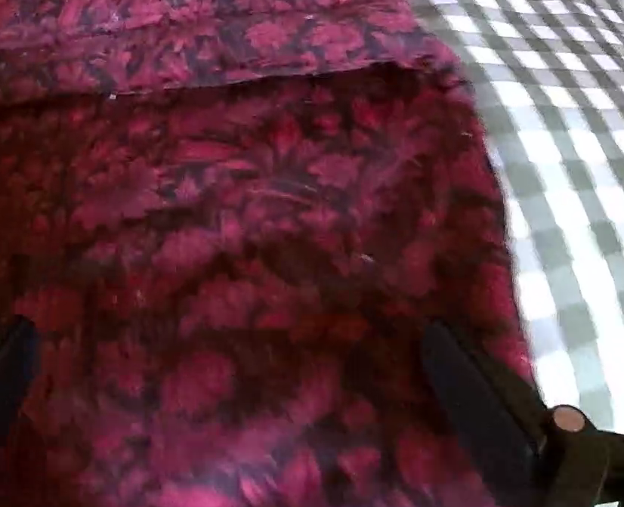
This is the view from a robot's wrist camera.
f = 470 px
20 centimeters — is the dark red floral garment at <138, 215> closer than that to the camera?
Yes.
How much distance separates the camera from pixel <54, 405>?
About 11.8 centimeters.
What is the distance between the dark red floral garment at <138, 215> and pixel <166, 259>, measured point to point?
About 2.1 centimeters.
